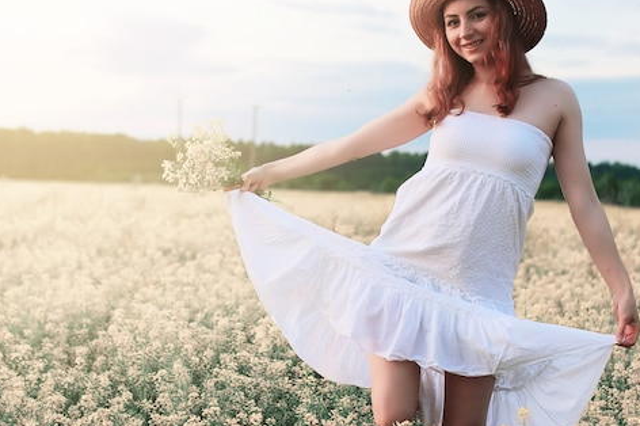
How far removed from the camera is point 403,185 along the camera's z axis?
4619 millimetres

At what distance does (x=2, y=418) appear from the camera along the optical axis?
5.42 m

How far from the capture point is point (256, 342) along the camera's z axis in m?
6.62

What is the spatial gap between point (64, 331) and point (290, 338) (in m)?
2.56

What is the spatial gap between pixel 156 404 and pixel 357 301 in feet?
5.62

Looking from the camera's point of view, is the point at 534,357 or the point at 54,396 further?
the point at 54,396

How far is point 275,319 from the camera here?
16.5ft

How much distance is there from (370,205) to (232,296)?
7.96 meters

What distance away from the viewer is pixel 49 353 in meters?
6.51

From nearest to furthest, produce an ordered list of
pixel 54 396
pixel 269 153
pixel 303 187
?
pixel 54 396 → pixel 269 153 → pixel 303 187

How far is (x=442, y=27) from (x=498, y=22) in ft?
1.31

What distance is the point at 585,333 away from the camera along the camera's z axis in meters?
4.43

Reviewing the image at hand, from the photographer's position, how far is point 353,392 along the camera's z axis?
18.7 ft

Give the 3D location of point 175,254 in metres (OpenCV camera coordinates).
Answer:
(-1.63, 0.47, 10.65)

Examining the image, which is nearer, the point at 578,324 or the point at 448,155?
the point at 448,155

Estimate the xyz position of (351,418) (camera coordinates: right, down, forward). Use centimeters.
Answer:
(18, 113, 518)

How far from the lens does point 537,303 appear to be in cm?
753

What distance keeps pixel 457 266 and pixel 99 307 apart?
12.9 ft

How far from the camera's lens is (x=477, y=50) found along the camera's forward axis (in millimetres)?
4437

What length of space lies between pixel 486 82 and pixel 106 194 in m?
17.3

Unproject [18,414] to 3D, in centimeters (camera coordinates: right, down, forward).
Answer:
(-170, 113, 536)

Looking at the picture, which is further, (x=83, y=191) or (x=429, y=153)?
(x=83, y=191)

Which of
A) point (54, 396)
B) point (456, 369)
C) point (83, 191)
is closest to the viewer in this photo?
point (456, 369)
